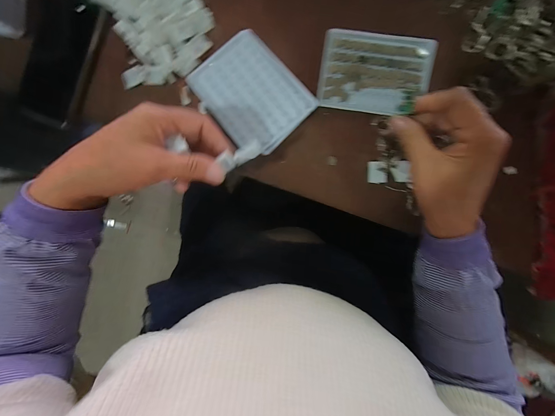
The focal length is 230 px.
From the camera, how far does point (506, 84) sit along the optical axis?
283 millimetres

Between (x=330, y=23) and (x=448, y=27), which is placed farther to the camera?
(x=330, y=23)

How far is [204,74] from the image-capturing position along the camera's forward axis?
11.61 inches

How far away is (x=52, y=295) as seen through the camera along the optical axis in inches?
9.13

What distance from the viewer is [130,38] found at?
0.299 meters

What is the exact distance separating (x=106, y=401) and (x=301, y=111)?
0.317 meters

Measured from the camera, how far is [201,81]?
29.5cm

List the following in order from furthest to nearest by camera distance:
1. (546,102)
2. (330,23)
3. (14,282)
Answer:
(330,23), (546,102), (14,282)

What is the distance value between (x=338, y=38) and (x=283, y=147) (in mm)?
152

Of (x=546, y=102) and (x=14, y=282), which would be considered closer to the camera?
(x=14, y=282)

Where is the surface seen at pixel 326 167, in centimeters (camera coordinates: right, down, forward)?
(6.5, -5.4, 30.8)

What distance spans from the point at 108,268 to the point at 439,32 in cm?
134.9

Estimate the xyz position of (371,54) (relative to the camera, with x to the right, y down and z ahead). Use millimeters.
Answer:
(118, -194, 294)

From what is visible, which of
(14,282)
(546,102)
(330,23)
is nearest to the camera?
(14,282)

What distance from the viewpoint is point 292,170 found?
1.024ft

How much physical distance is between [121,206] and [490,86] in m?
1.273

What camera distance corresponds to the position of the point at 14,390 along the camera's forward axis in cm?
18.8

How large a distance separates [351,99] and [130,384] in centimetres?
35.0

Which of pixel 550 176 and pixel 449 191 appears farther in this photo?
pixel 550 176

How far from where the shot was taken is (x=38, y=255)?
19.8 cm

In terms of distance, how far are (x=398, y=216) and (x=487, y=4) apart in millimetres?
269

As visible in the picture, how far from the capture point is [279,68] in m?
0.296

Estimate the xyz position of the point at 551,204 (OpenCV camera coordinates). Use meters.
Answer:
(0.345, -0.004, 0.294)
